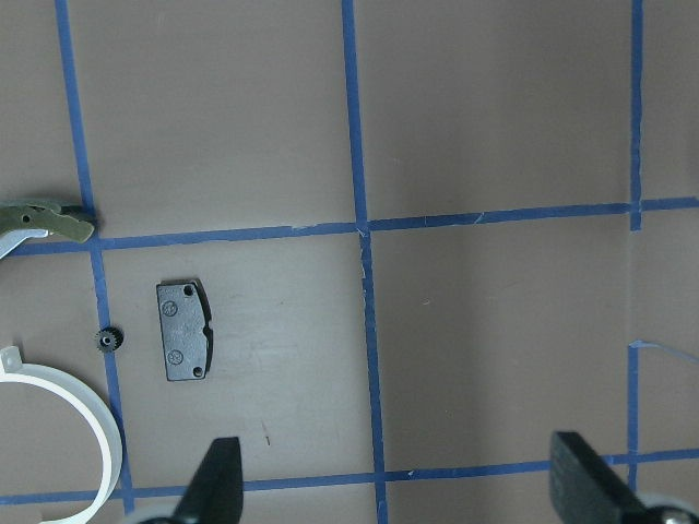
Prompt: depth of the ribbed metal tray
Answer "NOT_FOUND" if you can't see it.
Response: NOT_FOUND

Prompt: Locate a small gear and estimate the distance from the camera (centimetres). Answer "NOT_FOUND" if you can't see it.
Response: x=106, y=340, 45.7 cm

Prompt: Where along the depth axis is the point at x=341, y=495, counting from the camera?
Response: 48.6 cm.

